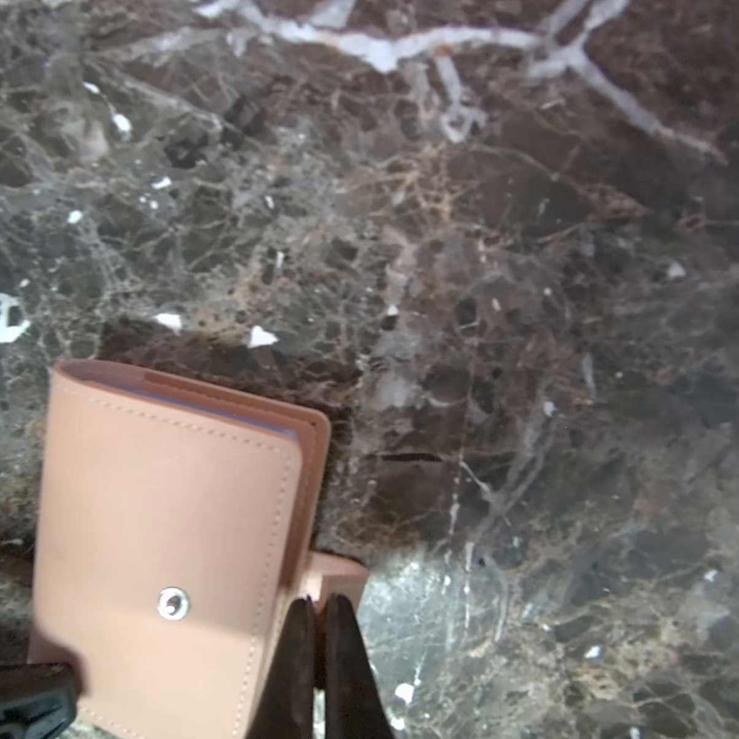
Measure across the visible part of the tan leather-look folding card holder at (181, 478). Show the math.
True span ≈ 9.6 cm
Opposite edges: (37, 542), (365, 570)
Apparent span = √((365 - 37)² + (570 - 542)²) = 329 px
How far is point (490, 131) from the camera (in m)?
0.11
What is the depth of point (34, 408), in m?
0.13
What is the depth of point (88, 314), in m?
0.13
